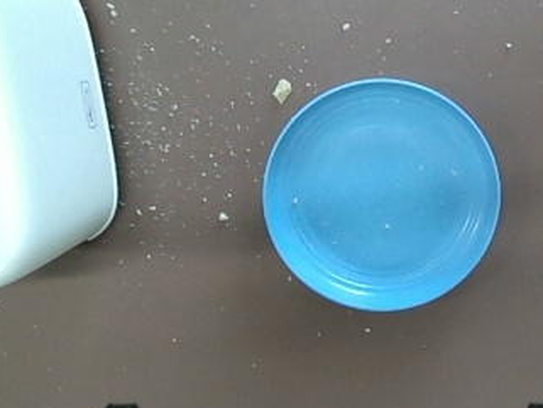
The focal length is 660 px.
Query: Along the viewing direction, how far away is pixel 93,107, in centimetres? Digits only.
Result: 54.9
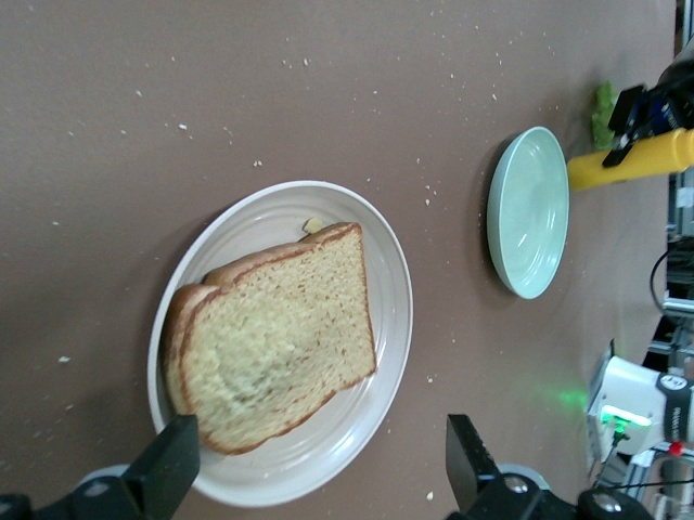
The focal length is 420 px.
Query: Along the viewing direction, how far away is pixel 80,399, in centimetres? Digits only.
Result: 19.6
